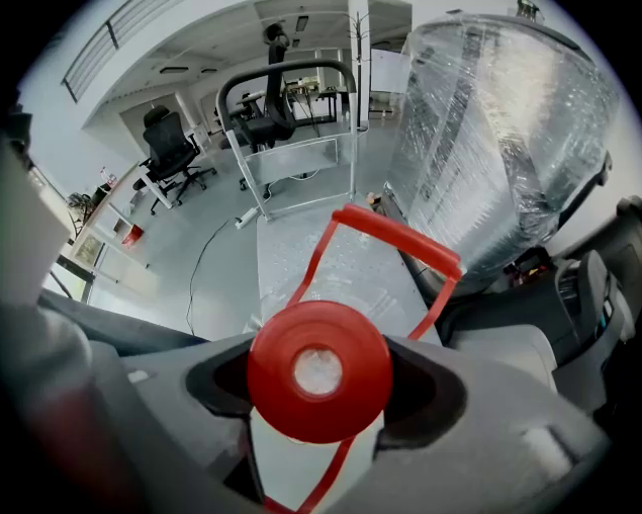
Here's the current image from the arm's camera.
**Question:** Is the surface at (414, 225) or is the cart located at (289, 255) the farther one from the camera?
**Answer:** cart located at (289, 255)

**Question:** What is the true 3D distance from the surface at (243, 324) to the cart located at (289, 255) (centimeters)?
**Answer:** 44.9

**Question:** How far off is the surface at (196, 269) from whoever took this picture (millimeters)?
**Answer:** 884

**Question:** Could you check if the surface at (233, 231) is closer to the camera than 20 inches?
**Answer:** No.

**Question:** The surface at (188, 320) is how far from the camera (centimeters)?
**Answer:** 72.3

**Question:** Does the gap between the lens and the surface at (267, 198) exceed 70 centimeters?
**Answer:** Yes.

